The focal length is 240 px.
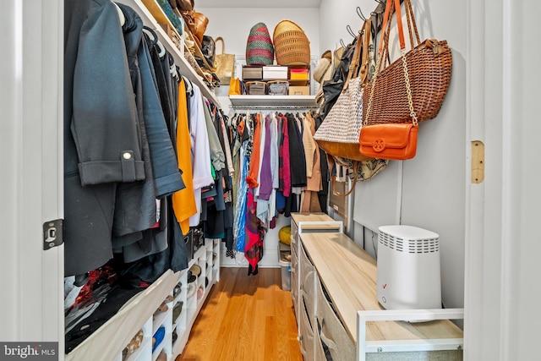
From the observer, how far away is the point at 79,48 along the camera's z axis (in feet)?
1.89

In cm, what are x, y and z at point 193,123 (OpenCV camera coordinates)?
(-39, -29, 123)

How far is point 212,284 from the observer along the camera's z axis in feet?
7.50

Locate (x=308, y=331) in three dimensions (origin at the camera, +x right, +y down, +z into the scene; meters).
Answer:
(0.19, 0.75, 1.18)

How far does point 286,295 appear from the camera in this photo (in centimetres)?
215

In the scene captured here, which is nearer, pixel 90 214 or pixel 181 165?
pixel 90 214

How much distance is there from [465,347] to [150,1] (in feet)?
5.44

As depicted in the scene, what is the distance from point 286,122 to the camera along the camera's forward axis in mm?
2178

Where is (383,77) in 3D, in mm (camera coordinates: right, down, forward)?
(403, -368, 850)

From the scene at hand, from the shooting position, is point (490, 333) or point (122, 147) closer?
point (490, 333)

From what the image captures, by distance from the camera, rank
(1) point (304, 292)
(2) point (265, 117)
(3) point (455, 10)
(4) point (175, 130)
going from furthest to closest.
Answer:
(2) point (265, 117) → (1) point (304, 292) → (4) point (175, 130) → (3) point (455, 10)

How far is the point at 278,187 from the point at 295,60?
4.20ft

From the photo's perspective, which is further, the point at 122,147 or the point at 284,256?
the point at 284,256

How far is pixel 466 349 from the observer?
17.5 inches

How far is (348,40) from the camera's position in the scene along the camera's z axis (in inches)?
64.3

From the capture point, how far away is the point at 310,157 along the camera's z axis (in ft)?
6.81

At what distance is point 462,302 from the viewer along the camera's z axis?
0.66 meters

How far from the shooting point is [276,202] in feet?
7.16

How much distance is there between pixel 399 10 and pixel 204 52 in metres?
1.79

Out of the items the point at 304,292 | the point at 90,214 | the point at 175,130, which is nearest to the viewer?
the point at 90,214

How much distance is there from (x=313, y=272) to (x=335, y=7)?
207cm

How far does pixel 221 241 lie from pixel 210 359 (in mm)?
1248

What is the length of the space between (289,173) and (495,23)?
1701 millimetres
